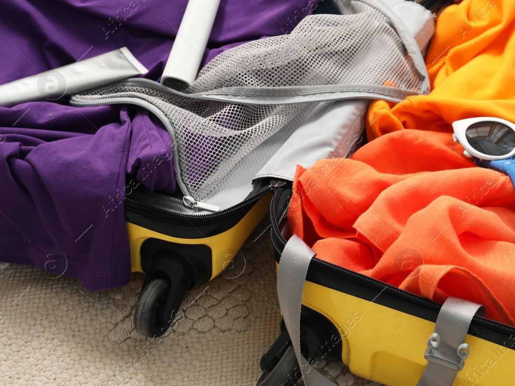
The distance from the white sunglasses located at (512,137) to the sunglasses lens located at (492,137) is 2 cm.
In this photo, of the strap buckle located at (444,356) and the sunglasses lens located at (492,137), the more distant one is the sunglasses lens.
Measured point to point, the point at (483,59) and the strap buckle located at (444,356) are 41 cm apart.
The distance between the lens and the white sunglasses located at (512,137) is 80 cm.
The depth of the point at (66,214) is 72 cm.
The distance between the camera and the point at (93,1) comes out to 85 cm.
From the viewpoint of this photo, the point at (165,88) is 81 cm away.
